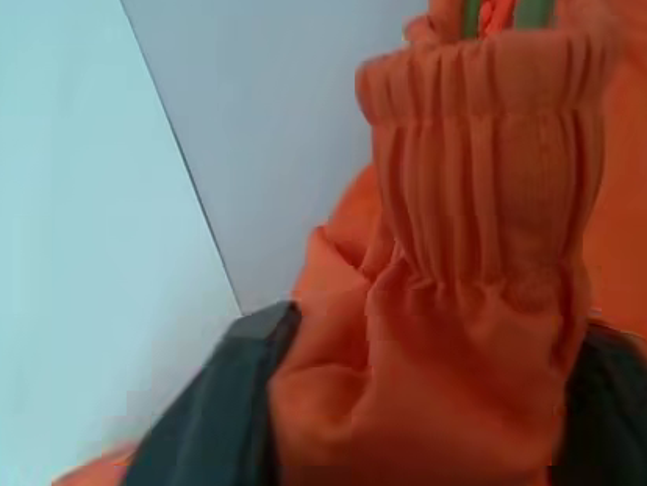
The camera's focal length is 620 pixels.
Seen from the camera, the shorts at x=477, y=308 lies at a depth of 0.07 metres.
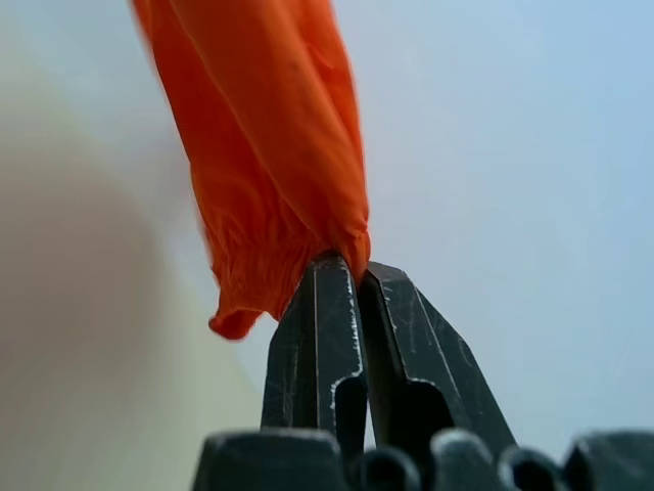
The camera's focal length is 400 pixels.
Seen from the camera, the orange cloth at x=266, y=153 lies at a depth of 0.09 metres.
